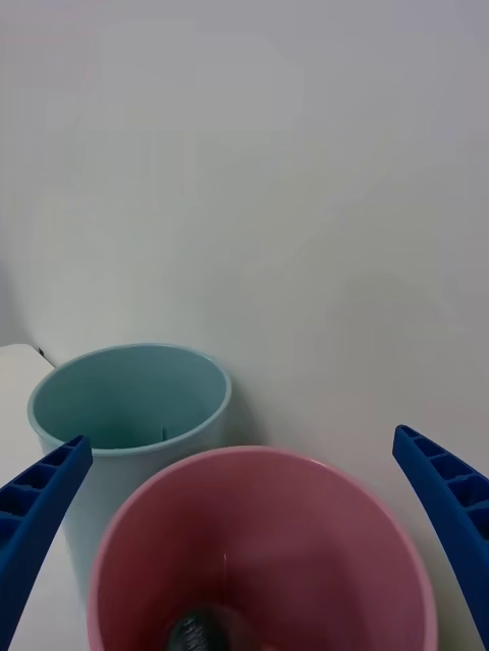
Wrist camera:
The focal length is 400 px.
Is the spot at pixel (377, 435) nearer than 0.2 meters to the camera or not?
no
Taking the spot at pixel (409, 44) as the closer one, how much farther is the spot at pixel (335, 361)?
about 0.094 meters
Range to the spot at pixel (421, 531)?
about 0.284 meters
depth of the spot at pixel (277, 107)
about 0.268 meters
How far away from the viewer does the spot at pixel (369, 372) sit?
about 0.277 meters
the depth at the spot at pixel (32, 199)?
about 0.625 meters
If you measured straight from the spot at pixel (32, 199) to the spot at pixel (335, 361) with a ruler, what would you get?
about 0.564 meters
